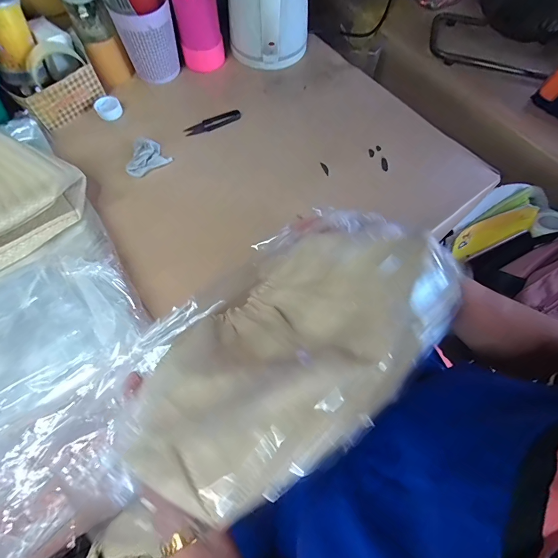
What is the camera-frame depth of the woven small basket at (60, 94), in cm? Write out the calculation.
Edges: (13, 99), (82, 44)
Actual size parallel to the image plane ≈ 14.8 cm
Size in pixels = sqrt((82 - 13)^2 + (99 - 44)^2) = 88 px
Focal length ≈ 330 px
Depth = focal length * actual size / size in pixels = 330 * 14.8 / 88 = 55.5 cm
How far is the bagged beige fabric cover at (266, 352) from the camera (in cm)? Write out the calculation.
Edges: (431, 234), (180, 509)
Actual size parallel to the image plane ≈ 36.7 cm
Size in pixels = sqrt((431 - 180)^2 + (509 - 234)^2) = 372 px
Depth = focal length * actual size / size in pixels = 330 * 36.7 / 372 = 32.6 cm
